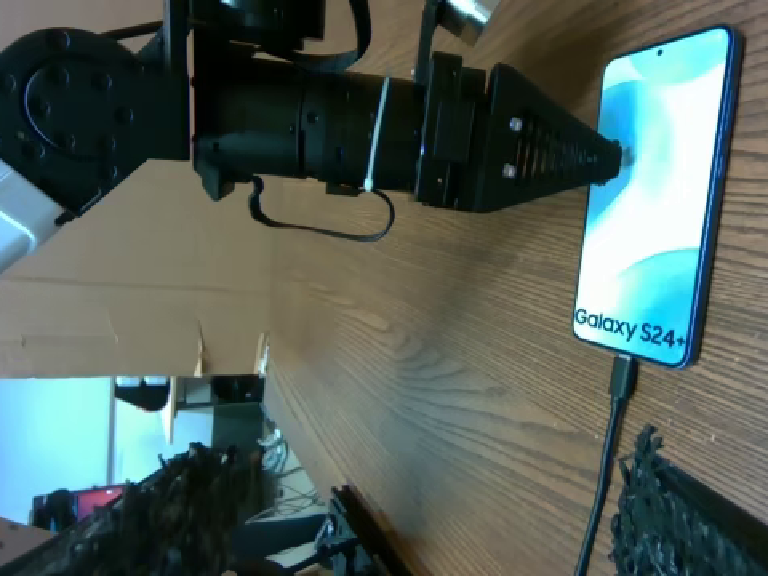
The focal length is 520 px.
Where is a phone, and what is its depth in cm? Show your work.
Position in the image: (669, 85)
Opposite edges: (635, 356), (676, 38)
Size in the image = √((676 − 635)² + (356 − 38)²) = 321 px
True size ≈ 15.7 cm
Depth = focal length × true size / size in the image = 520 × 15.7 / 321 = 25.4 cm
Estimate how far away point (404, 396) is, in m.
0.487
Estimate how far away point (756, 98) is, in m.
0.226
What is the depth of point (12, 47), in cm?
19.8
